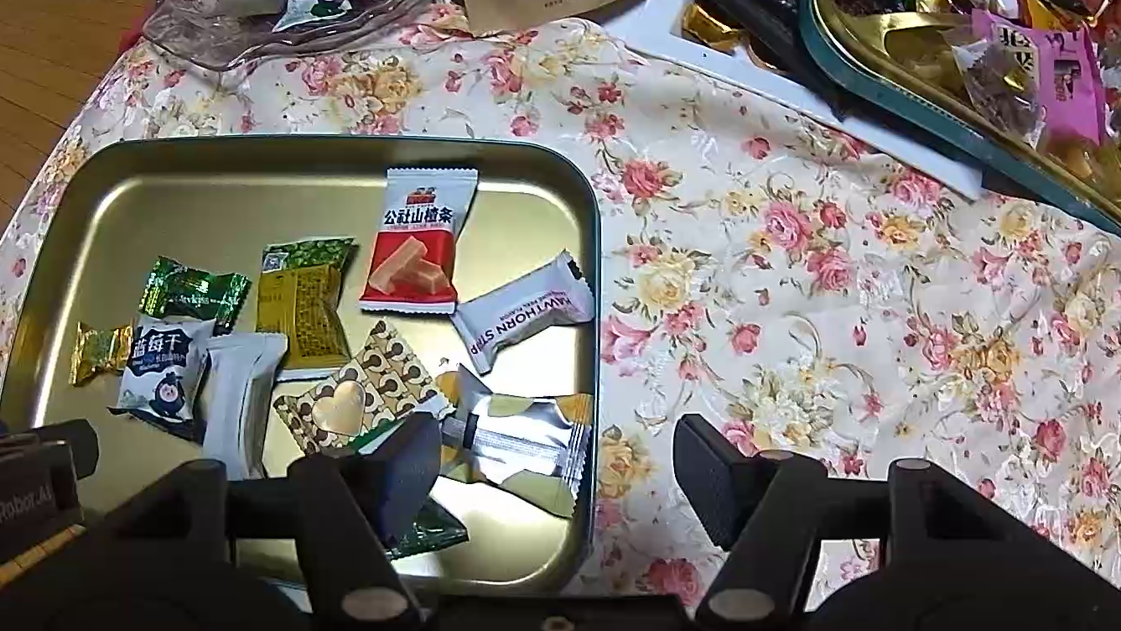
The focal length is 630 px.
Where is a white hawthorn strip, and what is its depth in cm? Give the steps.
Pixel: (526, 310)
Edges: (463, 342), (587, 282)
Span in the image = sqrt((587 - 463)^2 + (342 - 282)^2) = 138 px
Real span: about 6.2 cm
Depth = focal length * real span / span in the image = 630 * 6.2 / 138 = 28.3 cm
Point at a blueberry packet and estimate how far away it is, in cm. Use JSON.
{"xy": [162, 365], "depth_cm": 24.4}
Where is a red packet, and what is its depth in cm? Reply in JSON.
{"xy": [417, 243], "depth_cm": 28.9}
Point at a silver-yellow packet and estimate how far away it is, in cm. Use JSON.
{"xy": [522, 436], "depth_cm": 25.2}
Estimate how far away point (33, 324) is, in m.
0.249
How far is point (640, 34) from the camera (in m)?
0.337
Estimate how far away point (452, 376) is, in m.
0.271
